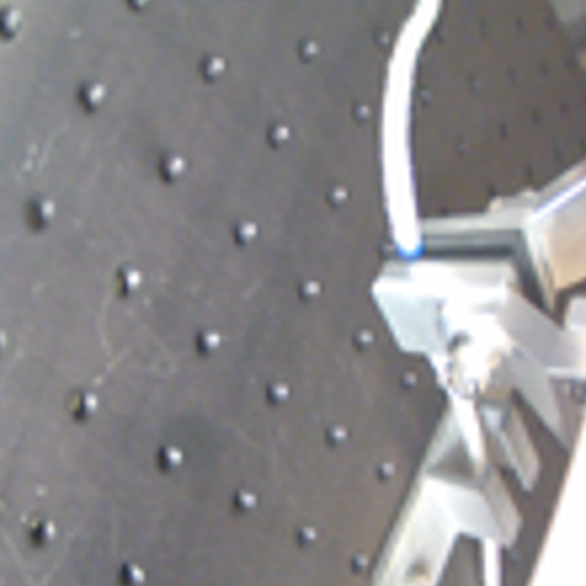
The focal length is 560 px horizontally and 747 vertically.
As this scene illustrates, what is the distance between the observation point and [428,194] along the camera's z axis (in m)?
0.198

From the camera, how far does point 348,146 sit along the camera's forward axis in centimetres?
17.5

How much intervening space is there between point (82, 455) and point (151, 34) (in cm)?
8.1

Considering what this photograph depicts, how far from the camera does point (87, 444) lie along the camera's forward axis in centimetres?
12.4

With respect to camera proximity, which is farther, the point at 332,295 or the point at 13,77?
the point at 332,295

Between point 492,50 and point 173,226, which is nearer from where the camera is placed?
point 173,226

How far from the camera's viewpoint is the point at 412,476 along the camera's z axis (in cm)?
19.1

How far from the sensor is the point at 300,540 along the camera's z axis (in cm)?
16.6

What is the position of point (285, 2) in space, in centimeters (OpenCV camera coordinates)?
(-0.2, -6.6, 16.1)

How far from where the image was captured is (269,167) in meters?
0.157

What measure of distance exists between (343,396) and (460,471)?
50mm

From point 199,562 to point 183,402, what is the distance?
33 mm

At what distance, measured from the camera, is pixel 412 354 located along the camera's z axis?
0.629ft

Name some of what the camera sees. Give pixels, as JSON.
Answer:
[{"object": "cable", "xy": [407, 130]}]

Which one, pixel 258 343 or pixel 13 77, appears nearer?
pixel 13 77

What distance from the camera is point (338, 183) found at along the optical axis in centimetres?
17.3

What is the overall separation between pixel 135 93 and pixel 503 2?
0.184 m

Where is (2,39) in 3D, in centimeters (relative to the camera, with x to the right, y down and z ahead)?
(-7.0, -4.6, 11.8)
